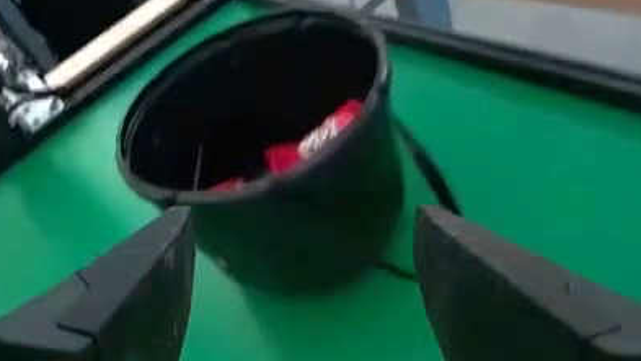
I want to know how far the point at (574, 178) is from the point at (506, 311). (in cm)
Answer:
about 32.5 cm
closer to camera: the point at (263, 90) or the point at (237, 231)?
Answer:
the point at (237, 231)
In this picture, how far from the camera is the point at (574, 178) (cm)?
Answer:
about 37.1 cm
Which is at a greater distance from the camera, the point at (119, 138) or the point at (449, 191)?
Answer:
the point at (449, 191)
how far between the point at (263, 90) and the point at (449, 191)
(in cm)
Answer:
about 15.5 cm
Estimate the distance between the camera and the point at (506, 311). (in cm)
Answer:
about 7.8 cm
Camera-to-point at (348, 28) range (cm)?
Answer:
about 34.3 cm
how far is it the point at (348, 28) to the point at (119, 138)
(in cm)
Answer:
about 16.3 cm
